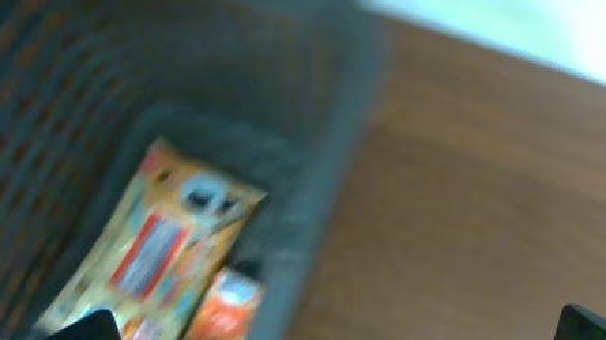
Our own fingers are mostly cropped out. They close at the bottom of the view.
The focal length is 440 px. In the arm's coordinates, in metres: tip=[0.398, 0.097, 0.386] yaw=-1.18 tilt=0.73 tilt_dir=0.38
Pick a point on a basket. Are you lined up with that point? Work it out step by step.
Basket: pixel (100, 41)
Spot straight below the gripper: (337, 308)
Error right in the image ~ -0.219 m
Error up in the image ~ 0.234 m
Image right, in the arm's axes = (cos(yaw), sin(yaw)) = (cos(-1.18), sin(-1.18)) = (0.381, -0.925)
Image up, in the arm's axes = (-sin(yaw), cos(yaw)) = (0.925, 0.381)
Move = error right * image right + error up * image up = -0.219 * (0.381, -0.925) + 0.234 * (0.925, 0.381) = (0.133, 0.292) m
Goal = tip + move = (0.398, 0.097) + (0.133, 0.292) = (0.531, 0.389) m
Length of the move = sqrt(0.133**2 + 0.292**2) = 0.321 m
Lined up (within 0.02 m)? 0.321 >= 0.02, so no
